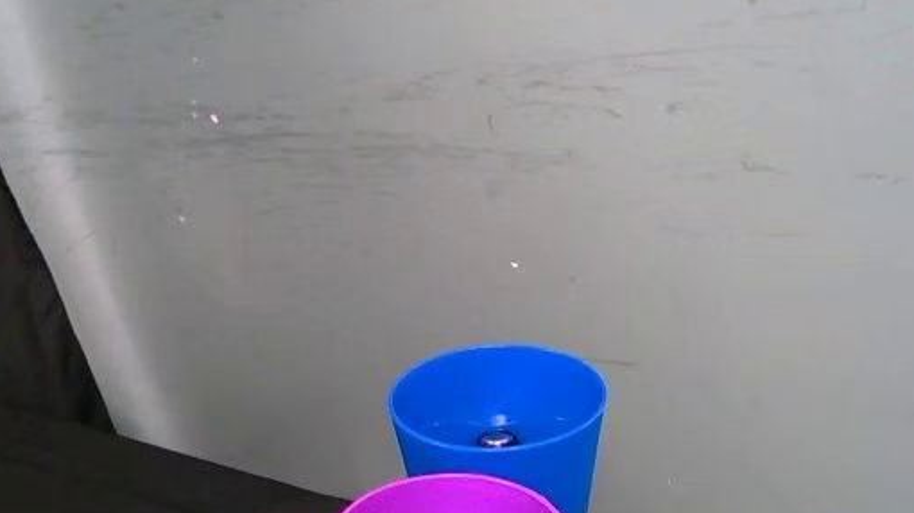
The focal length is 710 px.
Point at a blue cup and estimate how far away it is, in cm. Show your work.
Pixel: (513, 411)
Endpoints: (397, 385), (595, 448)
Apparent size = sqrt((595 - 397)**2 + (448 - 385)**2) = 208 px
Physical size ~ 6.2 cm
Depth = focal length * physical size / apparent size = 710 * 6.2 / 208 = 21.2 cm
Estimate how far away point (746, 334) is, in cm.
58.3
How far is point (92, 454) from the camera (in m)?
0.53
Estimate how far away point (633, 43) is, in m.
0.52
